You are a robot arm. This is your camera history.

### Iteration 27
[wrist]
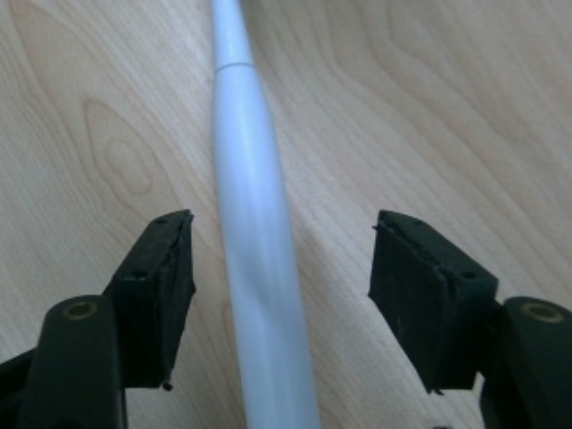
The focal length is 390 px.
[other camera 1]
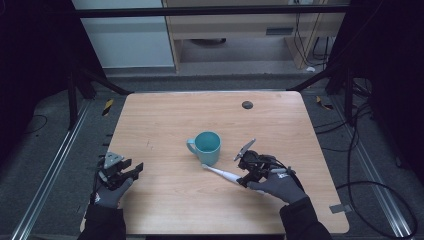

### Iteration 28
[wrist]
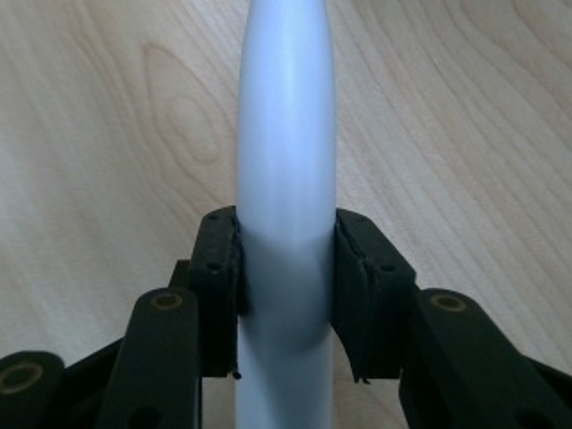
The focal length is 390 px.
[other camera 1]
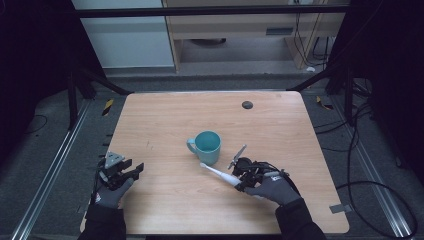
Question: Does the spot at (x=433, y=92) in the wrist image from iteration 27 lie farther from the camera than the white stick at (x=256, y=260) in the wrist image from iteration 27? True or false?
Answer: True

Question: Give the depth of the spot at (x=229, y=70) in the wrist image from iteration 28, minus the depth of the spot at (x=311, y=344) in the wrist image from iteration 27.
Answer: -24 millimeters

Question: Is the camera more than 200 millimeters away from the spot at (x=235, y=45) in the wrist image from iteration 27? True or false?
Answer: False

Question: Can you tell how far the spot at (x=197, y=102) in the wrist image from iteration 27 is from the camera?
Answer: About 152 millimeters

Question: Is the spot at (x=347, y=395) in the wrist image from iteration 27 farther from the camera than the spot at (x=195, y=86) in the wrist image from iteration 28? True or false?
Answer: True

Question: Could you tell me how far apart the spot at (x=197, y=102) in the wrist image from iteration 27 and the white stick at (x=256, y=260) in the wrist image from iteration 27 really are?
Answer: About 69 millimeters

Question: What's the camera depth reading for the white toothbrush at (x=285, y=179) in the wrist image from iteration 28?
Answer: About 87 millimeters

